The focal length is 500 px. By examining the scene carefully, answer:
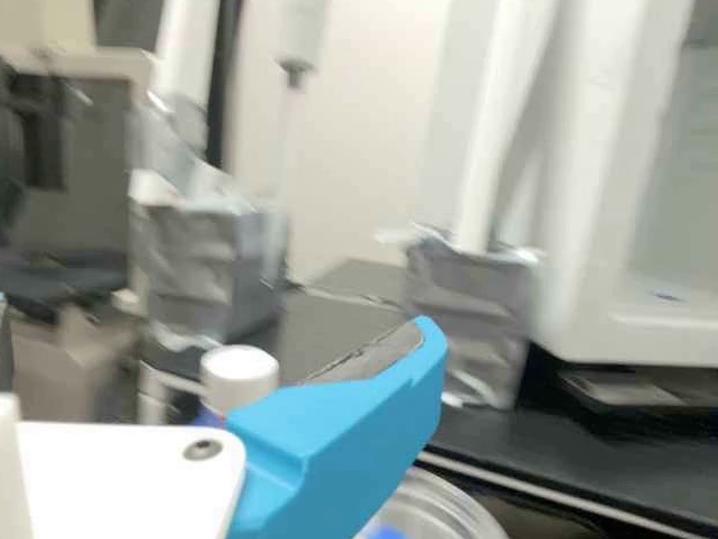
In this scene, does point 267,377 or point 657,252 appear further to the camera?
point 657,252

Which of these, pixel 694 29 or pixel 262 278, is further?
pixel 694 29

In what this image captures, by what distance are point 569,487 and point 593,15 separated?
29.8cm

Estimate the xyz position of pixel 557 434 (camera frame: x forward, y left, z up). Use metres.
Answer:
(0.329, -0.131, -0.108)

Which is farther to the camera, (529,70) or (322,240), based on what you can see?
(322,240)

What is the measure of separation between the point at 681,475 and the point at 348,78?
3.348 feet

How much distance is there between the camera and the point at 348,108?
1.137m

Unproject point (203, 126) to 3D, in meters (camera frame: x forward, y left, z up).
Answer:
(0.448, 0.138, 0.127)

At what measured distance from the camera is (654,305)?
0.414m

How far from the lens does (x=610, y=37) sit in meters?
0.322

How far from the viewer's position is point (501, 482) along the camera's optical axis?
0.945 feet

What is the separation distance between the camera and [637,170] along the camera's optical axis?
329mm

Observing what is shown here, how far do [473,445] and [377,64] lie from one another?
96.7 centimetres

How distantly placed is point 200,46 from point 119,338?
28.9cm

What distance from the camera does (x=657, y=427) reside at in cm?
34.9

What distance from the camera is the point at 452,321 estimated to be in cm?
35.2

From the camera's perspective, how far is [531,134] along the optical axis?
40.2 centimetres
